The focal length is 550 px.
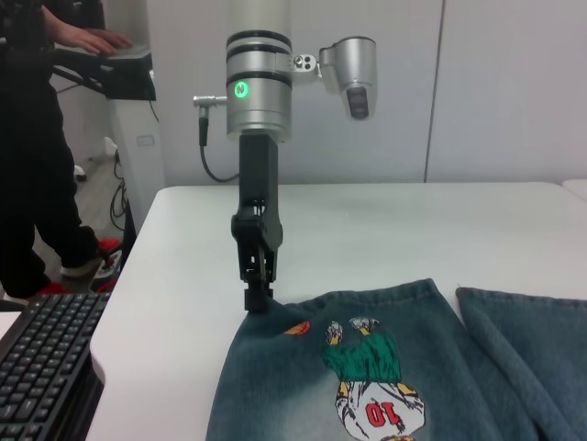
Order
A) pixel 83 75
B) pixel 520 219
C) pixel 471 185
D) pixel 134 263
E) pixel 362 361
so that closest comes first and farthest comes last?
1. pixel 362 361
2. pixel 134 263
3. pixel 520 219
4. pixel 471 185
5. pixel 83 75

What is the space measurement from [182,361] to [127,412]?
0.201 feet

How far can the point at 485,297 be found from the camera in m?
0.517

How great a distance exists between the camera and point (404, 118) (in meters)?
0.832

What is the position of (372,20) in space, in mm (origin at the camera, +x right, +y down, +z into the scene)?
(101, -278, 772)

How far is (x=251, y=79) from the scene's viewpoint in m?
0.453

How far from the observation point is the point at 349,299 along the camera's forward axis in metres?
0.519

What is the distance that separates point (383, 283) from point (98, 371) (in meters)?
0.273

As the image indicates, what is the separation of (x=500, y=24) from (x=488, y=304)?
0.455 m

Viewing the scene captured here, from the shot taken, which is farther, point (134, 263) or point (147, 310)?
point (134, 263)

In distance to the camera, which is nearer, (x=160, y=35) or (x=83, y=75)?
(x=160, y=35)

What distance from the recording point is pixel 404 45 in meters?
0.787

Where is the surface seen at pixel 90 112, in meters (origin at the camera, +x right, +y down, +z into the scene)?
(-1.258, -0.659, 3.374)

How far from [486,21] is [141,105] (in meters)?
1.108

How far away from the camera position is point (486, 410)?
0.380 m

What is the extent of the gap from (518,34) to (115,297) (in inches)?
25.12

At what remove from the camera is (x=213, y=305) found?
1.670 ft

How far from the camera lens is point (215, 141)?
2.703ft

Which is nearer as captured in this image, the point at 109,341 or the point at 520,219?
the point at 109,341

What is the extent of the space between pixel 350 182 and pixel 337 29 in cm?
22.8

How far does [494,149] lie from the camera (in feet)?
2.803

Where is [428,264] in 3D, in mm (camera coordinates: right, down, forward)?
(138, 45, 592)

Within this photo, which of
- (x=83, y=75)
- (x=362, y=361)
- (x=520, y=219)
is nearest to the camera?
(x=362, y=361)
